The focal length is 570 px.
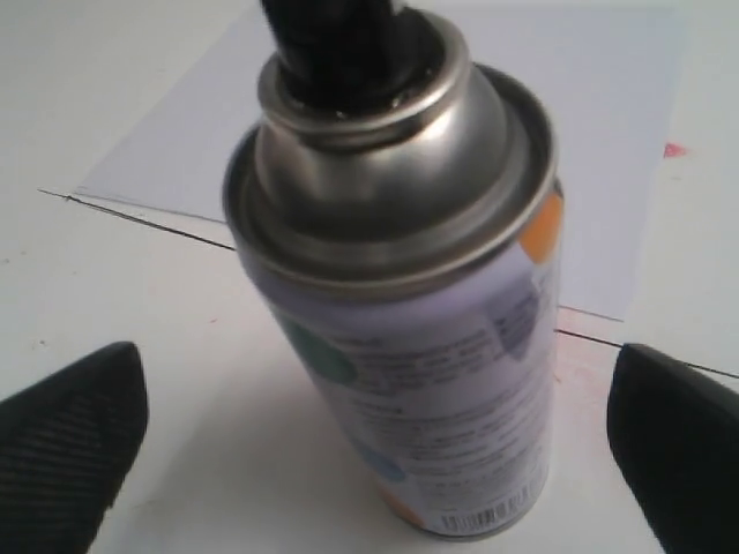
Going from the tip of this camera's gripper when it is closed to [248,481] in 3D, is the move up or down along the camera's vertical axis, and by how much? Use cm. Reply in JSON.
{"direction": "down", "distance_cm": 4.6}

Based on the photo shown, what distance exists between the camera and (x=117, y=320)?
25.9cm

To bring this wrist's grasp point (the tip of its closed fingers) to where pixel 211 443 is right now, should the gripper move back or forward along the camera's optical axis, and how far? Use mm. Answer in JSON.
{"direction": "forward", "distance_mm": 92}

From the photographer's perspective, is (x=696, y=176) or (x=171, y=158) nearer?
(x=696, y=176)

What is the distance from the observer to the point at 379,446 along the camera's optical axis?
0.13 meters

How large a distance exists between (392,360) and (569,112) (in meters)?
0.24

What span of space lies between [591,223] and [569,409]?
0.09m

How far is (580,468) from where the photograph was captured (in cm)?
18.5

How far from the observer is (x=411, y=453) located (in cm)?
12.3

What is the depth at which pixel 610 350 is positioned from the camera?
0.21 m

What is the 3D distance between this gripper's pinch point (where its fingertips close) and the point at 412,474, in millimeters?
25

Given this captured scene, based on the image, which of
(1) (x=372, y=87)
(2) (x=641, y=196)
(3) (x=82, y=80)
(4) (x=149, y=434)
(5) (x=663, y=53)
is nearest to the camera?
(1) (x=372, y=87)

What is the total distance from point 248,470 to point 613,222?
0.18 meters

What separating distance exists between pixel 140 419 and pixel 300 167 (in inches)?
2.75

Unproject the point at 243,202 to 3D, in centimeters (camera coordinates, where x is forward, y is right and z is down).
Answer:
(9.5, -2.1, -0.9)

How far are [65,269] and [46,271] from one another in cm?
1.0

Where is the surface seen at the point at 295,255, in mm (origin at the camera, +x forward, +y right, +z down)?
(87, -11, 0)

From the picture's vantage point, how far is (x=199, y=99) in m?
0.37

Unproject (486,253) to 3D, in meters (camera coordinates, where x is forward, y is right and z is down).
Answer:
(0.083, 0.017, 0.000)

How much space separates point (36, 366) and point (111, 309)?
0.123ft

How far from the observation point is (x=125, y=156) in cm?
34.1

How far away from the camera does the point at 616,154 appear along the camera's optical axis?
271 mm

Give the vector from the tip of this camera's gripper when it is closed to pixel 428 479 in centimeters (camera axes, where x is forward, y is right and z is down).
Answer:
(1.4, 1.3, 1.9)

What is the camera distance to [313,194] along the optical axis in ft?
0.28

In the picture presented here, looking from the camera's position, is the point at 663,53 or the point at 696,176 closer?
the point at 696,176

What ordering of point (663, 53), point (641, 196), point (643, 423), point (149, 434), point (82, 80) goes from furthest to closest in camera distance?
point (82, 80), point (663, 53), point (641, 196), point (149, 434), point (643, 423)
